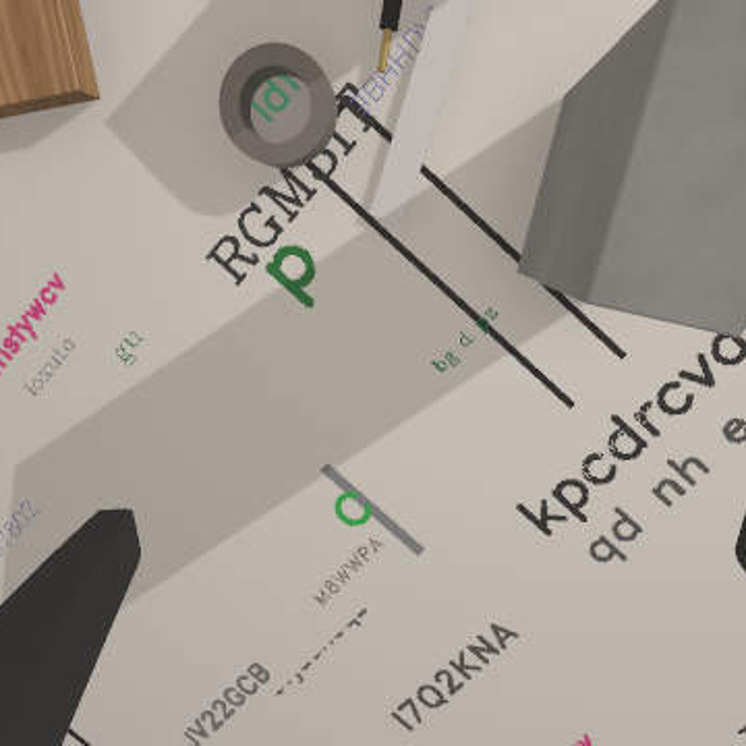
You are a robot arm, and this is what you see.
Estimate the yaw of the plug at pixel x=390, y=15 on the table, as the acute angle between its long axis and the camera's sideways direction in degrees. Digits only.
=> 80
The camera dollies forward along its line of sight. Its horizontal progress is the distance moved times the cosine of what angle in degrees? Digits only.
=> 77
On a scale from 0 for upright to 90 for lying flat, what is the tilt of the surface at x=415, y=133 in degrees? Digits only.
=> 89
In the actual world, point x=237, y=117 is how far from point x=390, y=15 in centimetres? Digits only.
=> 8
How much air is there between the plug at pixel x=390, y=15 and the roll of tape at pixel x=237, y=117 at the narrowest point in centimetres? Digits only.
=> 2
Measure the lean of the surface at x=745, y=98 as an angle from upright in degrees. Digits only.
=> 90
